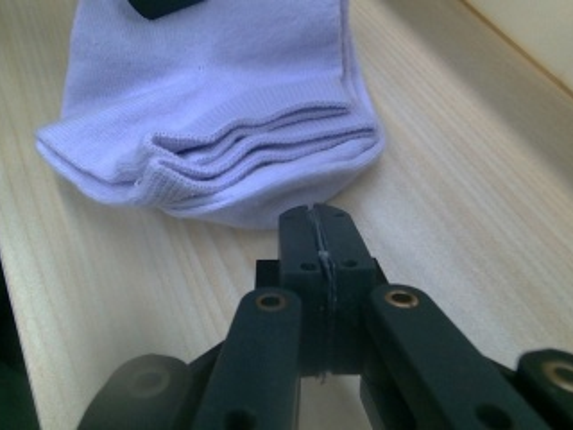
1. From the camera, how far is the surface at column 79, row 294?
0.117 meters
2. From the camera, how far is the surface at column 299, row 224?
0.084 meters
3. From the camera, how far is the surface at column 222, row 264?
0.119 meters
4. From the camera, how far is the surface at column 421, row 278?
0.115 meters
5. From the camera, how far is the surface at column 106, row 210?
0.129 meters
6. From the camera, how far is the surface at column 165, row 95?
0.109 meters
